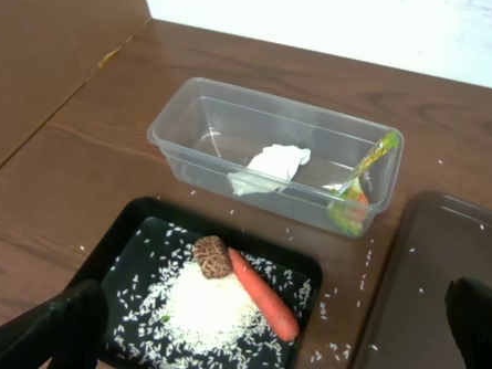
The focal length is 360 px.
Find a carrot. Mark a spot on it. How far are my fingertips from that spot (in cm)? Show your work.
Where the fingertips would meet: pixel (275, 297), depth: about 9.5 cm
Carrot: pixel (278, 314), depth: about 39.7 cm
Ahead = object depth - fingertip depth = 39.7 - 9.5 = 30.2 cm
Right of the fingertips: about 0.0 cm
Down from the fingertips: about 12.6 cm
Distance = sqrt(ahead^2 + right^2 + down^2) = sqrt(30.2^2 + 0.0^2 + 12.6^2) = 32.7 cm
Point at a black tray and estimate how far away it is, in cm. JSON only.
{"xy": [147, 214], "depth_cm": 49.2}
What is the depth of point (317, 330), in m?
0.414
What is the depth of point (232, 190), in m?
0.498
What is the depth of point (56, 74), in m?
0.619
